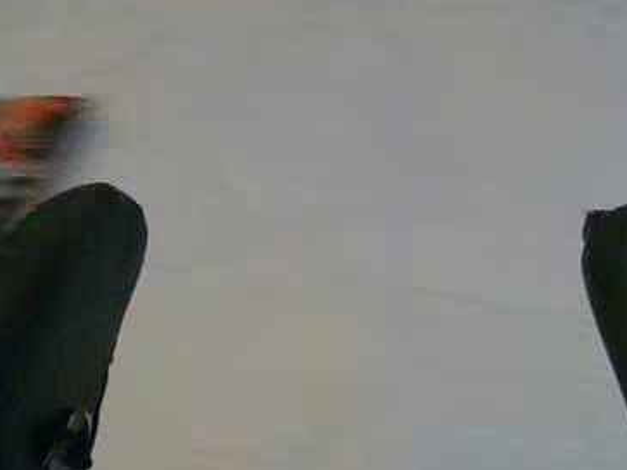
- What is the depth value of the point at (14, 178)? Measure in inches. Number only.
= 15.3
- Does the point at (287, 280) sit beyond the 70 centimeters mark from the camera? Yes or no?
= no
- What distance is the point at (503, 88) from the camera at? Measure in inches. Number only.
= 17.4
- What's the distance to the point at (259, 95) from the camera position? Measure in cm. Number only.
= 45.5
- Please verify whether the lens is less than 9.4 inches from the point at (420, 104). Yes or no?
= no
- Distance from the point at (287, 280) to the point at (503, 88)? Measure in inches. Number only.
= 8.1
